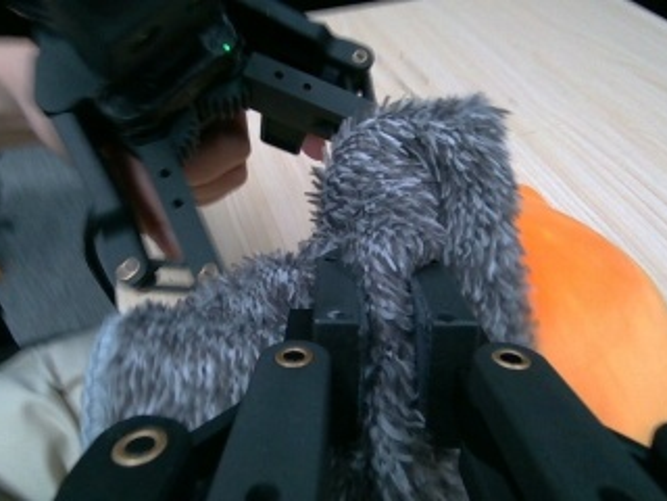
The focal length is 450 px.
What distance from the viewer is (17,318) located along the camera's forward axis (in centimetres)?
103.5

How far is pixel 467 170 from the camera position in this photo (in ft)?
0.30

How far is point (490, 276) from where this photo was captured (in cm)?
9.0

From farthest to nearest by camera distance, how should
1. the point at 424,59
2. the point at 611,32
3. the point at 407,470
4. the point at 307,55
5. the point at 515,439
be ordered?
the point at 611,32, the point at 424,59, the point at 307,55, the point at 407,470, the point at 515,439

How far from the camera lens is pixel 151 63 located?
0.468ft

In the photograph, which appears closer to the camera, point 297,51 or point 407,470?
point 407,470

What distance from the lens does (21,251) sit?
115.8 centimetres

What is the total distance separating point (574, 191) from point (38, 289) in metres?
1.18

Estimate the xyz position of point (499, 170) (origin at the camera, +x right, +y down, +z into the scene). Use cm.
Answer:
(3.3, -1.6, 9.1)

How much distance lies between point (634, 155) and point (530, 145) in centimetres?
8.0

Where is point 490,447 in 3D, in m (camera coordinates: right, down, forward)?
(0.021, 0.027, 0.061)

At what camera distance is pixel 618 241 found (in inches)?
11.74

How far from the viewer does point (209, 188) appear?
0.651 ft

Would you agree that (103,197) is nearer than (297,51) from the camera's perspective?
Yes

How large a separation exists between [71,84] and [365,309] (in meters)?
0.12

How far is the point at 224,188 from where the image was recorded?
204mm

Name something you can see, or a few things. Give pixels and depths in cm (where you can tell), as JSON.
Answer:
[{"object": "plush", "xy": [599, 324]}, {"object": "grey cloth", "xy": [411, 188], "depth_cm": 9.0}]

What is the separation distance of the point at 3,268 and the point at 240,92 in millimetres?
1255
